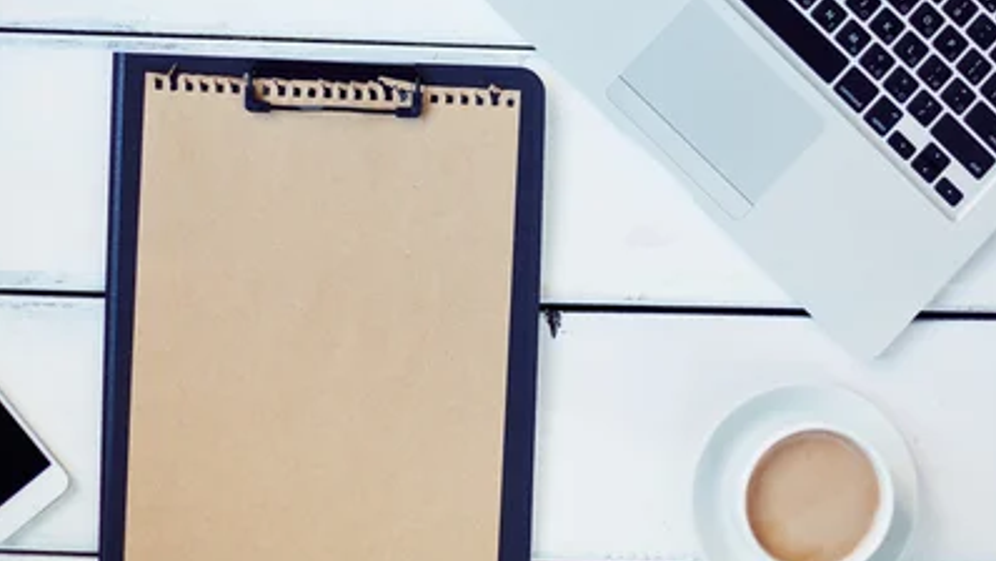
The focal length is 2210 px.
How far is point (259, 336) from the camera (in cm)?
124.8
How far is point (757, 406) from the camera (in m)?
1.24
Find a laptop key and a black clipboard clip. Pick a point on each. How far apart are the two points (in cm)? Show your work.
Laptop key: pixel (782, 16), depth ≈ 122.0 cm
Black clipboard clip: pixel (334, 88), depth ≈ 124.5 cm
Offset in the image plane ≈ 25.2 cm
Depth offset = 124.5 − 122.0 = 2.5 cm
Straight-line distance = √(offset in the image plane² + depth offset²) = √(25.2² + 2.5²) = 25.3 cm
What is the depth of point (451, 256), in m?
1.25
